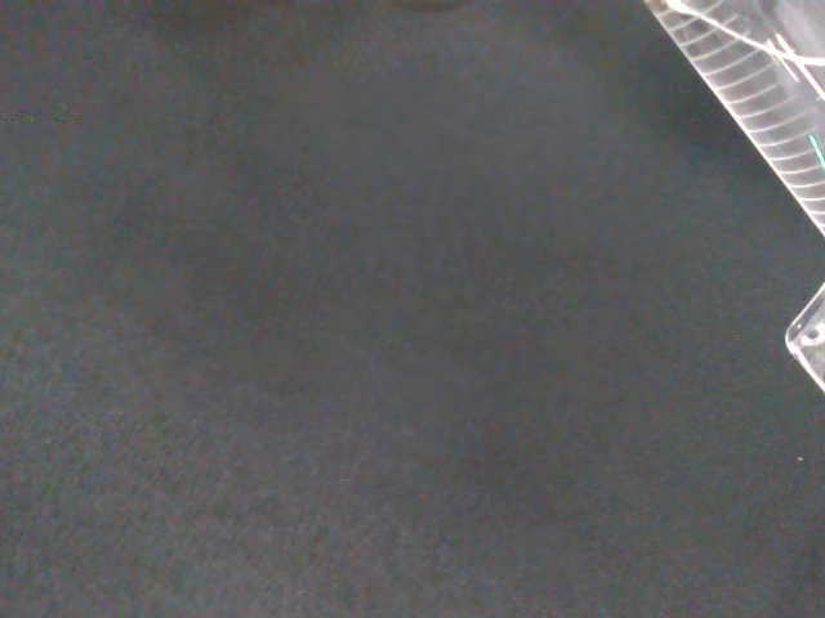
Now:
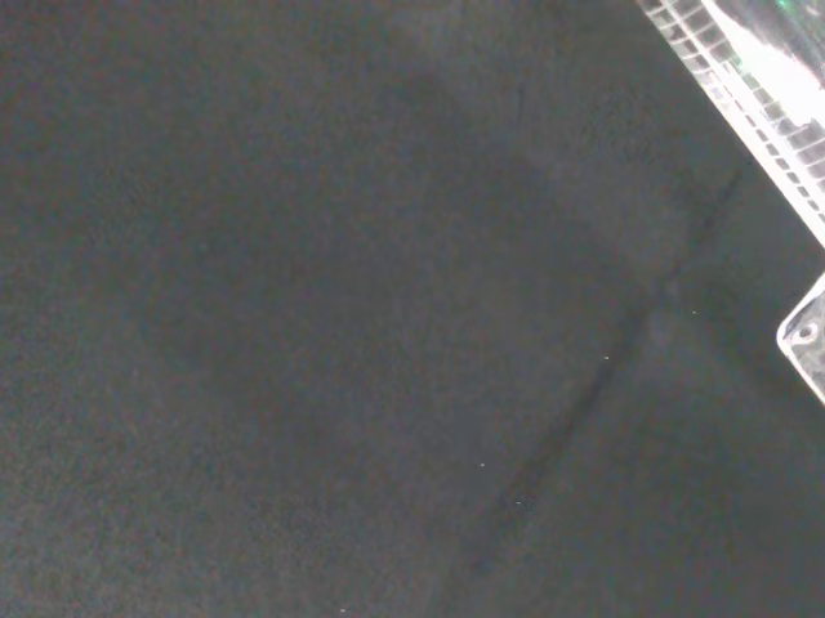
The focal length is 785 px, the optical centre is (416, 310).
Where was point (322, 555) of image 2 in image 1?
[619, 564]
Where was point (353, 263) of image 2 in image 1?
[610, 245]
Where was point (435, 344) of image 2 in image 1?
[717, 323]
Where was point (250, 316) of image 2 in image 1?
[508, 311]
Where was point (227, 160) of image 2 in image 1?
[469, 162]
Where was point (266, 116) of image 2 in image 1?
[502, 114]
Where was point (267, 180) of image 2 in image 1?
[510, 175]
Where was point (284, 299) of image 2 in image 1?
[541, 291]
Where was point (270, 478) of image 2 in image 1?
[549, 479]
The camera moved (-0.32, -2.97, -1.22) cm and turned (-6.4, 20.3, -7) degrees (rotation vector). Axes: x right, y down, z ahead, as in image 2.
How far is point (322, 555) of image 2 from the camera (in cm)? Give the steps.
In image 1: (619, 564)
Lens distortion: small
Corrected for the turn = (619, 564) rotated by (6.4, -20.3, 7) degrees = (309, 470)
Shift in y = 470 - 555 = -85 px
Pixels from centre = 470 - 310 = 160 px
Depth = (focal length · move down - pixels from centre · move ahead) / shift = (785 · (-2.97) - 160 · (-1.22)) / (-85) = (-2331.45 - (-195.2)) / (-85) = -2136.25 / (-85) = 25.1 cm
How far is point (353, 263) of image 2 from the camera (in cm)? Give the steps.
In image 1: (610, 245)
Lens distortion: small
Corrected for the turn = (610, 245) rotated by (6.4, -20.3, 7) degrees = (341, 165)
Shift in y = 165 - 263 = -98 px
Pixels from centre = 165 - 310 = -145 px
Depth = (focal length · move down - pixels from centre · move ahead) / shift = (785 · (-2.97) - (-145) · (-1.22)) / (-98) = (-2331.45 - 176.9) / (-98) = -2508.35 / (-98) = 25.6 cm
